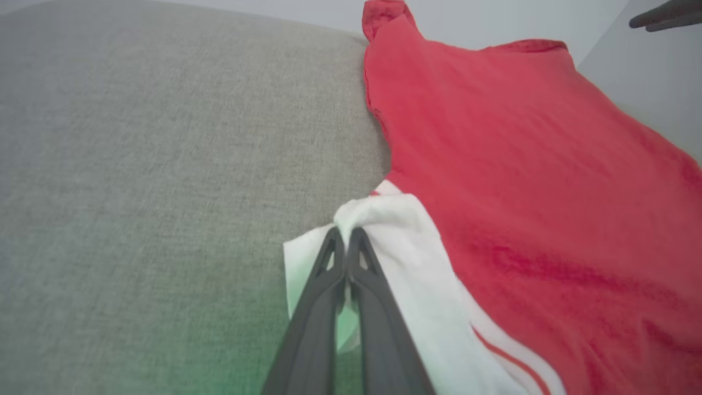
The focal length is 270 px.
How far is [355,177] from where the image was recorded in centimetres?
15.7

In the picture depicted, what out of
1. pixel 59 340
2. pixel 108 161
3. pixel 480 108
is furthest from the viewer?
pixel 480 108

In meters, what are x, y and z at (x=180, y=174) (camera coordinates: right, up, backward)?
(-0.086, 0.008, -0.138)

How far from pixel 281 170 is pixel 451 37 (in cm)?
53.5

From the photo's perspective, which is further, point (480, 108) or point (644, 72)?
point (644, 72)

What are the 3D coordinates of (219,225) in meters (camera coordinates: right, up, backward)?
(-0.061, -0.017, -0.127)

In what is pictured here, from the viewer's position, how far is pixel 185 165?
0.142 m

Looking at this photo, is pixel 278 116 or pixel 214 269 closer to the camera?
pixel 214 269

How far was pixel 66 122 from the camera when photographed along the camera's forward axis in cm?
14.6

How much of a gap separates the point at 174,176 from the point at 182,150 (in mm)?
18

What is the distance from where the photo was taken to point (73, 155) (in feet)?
0.438

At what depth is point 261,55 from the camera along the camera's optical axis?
226mm

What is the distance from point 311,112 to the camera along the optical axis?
7.34 inches

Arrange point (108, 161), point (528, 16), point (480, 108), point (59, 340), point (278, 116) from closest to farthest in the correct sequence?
point (59, 340)
point (108, 161)
point (278, 116)
point (480, 108)
point (528, 16)

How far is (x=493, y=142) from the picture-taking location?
0.197 metres

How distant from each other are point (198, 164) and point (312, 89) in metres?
0.101

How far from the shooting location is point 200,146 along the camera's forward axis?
151mm

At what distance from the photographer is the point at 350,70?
23.4 centimetres

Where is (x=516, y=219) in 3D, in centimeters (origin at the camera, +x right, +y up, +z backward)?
(9.5, -1.6, -15.0)

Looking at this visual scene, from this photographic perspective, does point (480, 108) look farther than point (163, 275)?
Yes

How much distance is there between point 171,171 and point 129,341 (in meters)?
0.078

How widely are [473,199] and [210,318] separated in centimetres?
14.4

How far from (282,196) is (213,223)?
0.114 ft
